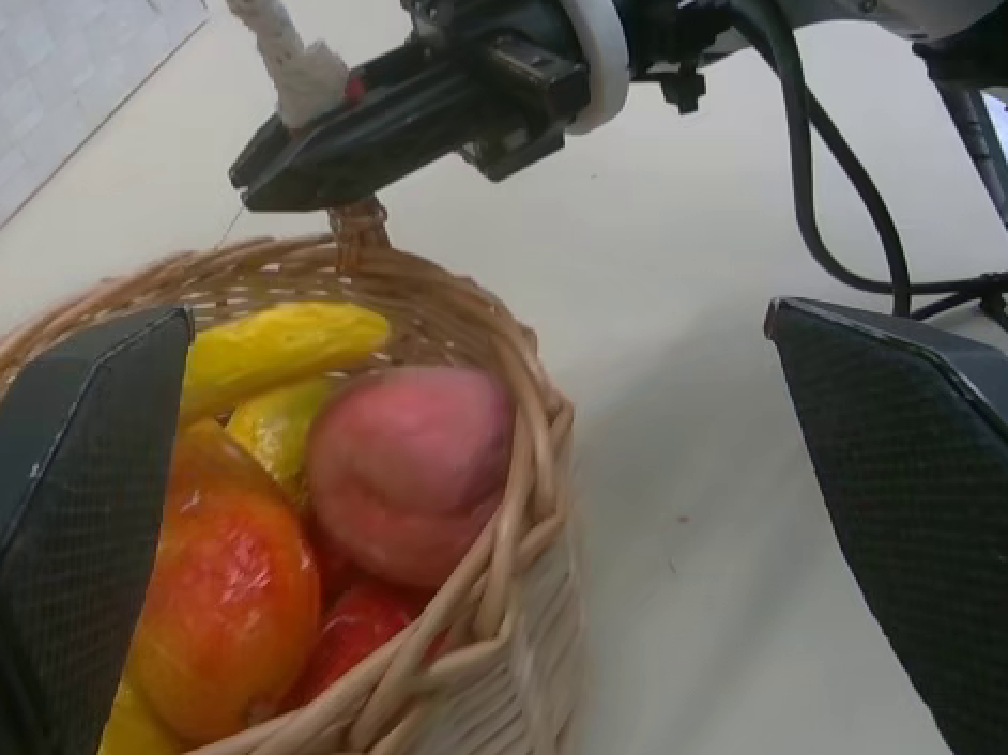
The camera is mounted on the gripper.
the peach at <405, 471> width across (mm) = 56
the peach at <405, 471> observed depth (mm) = 218
